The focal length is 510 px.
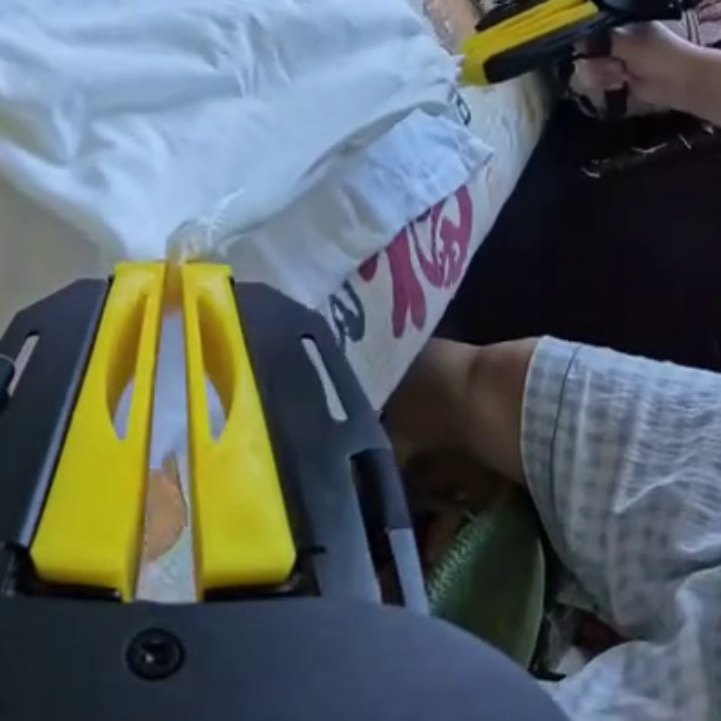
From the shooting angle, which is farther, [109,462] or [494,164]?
[494,164]

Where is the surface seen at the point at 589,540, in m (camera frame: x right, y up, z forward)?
(0.243, -0.186, 0.513)

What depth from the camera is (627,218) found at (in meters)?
0.92

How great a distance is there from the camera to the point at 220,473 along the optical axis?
0.08 m

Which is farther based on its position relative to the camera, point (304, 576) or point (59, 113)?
point (59, 113)

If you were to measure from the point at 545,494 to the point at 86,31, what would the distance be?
23.65 inches

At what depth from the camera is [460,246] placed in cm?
51.9

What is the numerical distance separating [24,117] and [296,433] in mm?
208

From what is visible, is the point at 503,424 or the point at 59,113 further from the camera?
the point at 503,424

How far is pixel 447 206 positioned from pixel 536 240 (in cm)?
57.6

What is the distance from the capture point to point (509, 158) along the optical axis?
662mm

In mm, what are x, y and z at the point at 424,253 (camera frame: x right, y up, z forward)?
(59, 93, 463)

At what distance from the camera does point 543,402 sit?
572mm

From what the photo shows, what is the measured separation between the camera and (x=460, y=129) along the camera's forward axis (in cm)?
51.1

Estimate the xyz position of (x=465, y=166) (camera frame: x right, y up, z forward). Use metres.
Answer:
(0.118, 0.193, 0.517)

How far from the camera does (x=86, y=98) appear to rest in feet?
0.68

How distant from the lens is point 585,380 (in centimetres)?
55.2

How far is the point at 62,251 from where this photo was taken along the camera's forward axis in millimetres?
211

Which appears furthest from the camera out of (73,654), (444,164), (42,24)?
(444,164)

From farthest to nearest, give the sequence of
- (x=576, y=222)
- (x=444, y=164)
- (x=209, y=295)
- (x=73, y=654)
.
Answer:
(x=576, y=222)
(x=444, y=164)
(x=209, y=295)
(x=73, y=654)

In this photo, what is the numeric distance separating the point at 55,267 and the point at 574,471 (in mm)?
515

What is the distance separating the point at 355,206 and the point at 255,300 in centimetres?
28.7

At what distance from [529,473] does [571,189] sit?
60.7 cm
